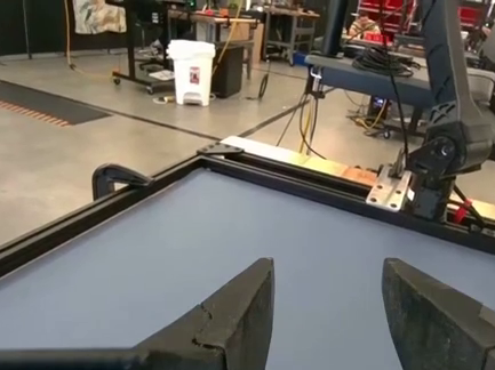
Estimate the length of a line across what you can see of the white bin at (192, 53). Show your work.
Real span: about 59.0 cm
Opposite edges: (188, 102), (191, 42)
Apparent span = sqrt((191 - 188)^2 + (102 - 42)^2) = 60 px
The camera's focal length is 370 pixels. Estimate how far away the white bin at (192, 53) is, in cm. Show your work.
Depth = focal length * real span / apparent span = 370 * 59.0 / 60 = 363.8 cm
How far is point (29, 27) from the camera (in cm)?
455.4
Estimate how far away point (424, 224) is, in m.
0.52
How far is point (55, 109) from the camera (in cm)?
328.2
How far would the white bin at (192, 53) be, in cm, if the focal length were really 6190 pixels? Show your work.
Depth = focal length * real span / apparent span = 6190 * 59.0 / 60 = 6086.8 cm
